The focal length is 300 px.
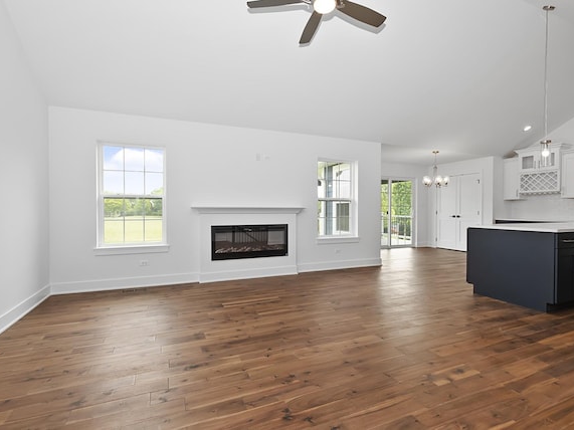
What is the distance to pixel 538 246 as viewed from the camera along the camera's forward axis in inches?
138

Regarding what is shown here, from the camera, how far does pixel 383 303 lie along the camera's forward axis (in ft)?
12.2

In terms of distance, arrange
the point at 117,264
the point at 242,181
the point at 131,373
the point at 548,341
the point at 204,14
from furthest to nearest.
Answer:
1. the point at 242,181
2. the point at 117,264
3. the point at 204,14
4. the point at 548,341
5. the point at 131,373

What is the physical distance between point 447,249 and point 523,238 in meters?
5.59

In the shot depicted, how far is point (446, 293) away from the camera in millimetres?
4194

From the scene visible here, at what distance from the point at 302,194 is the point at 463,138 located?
4.10 metres

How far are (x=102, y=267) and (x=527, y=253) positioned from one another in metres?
5.48

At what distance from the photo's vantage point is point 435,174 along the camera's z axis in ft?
29.3

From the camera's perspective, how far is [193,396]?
6.01 ft

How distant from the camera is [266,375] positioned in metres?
2.08

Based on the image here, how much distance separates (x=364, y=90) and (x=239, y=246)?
10.5ft

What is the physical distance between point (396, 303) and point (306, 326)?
1.35m

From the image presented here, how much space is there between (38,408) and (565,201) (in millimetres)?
9575

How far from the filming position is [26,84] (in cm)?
331

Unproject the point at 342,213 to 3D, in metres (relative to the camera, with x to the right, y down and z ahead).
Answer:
(1.12, -0.03, 6.18)

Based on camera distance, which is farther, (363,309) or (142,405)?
(363,309)

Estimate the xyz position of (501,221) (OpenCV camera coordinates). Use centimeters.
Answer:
(543, 16, 784)

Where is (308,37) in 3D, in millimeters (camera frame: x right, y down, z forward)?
(194, -1655, 2823)

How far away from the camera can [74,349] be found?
95.9 inches

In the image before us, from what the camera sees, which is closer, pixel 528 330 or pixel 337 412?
pixel 337 412

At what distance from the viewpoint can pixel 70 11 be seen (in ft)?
9.90

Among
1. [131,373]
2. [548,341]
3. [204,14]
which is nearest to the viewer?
[131,373]

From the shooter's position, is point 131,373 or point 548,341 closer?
point 131,373
